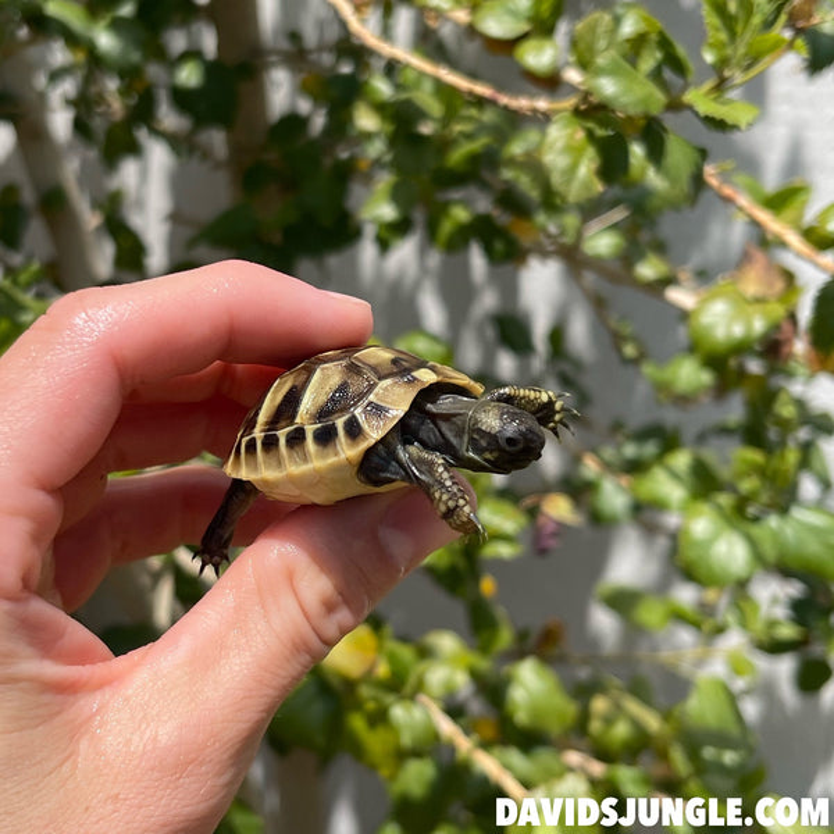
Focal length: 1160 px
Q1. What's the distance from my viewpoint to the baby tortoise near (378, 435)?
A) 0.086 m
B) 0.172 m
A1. B) 0.172 m

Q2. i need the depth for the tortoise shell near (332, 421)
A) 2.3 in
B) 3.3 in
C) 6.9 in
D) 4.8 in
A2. C) 6.9 in

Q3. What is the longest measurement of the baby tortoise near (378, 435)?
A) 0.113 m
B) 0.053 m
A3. B) 0.053 m

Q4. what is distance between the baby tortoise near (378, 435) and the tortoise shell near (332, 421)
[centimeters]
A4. 0.8 cm

